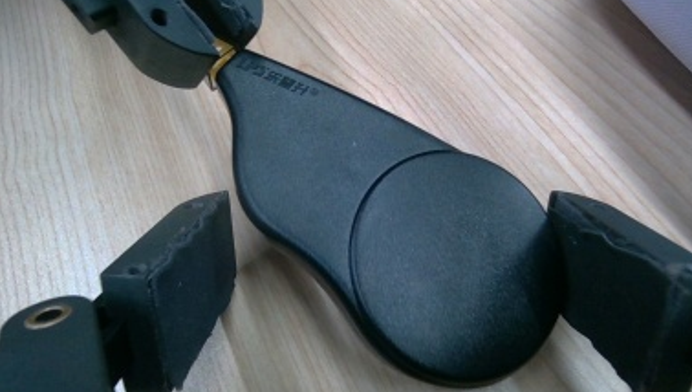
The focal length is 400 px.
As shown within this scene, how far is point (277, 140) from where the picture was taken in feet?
0.279

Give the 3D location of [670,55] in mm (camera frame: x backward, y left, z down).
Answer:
(-137, -115, -50)

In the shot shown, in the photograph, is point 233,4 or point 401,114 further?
point 401,114

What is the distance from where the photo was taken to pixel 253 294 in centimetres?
10.0

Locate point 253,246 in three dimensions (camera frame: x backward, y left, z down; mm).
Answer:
(-106, 24, 13)

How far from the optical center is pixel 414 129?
8.1cm

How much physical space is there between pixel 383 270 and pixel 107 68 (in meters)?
0.123

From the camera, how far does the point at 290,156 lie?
3.30 inches

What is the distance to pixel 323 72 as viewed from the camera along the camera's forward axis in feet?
0.444

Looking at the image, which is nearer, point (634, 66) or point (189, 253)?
point (189, 253)

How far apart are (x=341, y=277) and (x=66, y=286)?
0.246 ft

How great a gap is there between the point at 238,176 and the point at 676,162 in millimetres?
126

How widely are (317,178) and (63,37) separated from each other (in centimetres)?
12.9

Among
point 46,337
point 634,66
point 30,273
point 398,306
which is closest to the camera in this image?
point 46,337

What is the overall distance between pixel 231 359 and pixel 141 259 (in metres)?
0.040

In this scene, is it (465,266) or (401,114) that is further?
(401,114)

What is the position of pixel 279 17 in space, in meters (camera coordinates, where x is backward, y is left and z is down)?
(-0.150, 0.025, -0.068)

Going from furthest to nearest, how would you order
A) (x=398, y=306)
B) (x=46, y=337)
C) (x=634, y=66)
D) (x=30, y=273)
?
(x=634, y=66) → (x=30, y=273) → (x=398, y=306) → (x=46, y=337)

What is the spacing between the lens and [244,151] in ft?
0.276

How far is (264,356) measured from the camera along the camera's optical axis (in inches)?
3.67

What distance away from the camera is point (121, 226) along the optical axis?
0.360 ft

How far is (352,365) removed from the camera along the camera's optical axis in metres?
0.092

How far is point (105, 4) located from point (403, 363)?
0.089 m
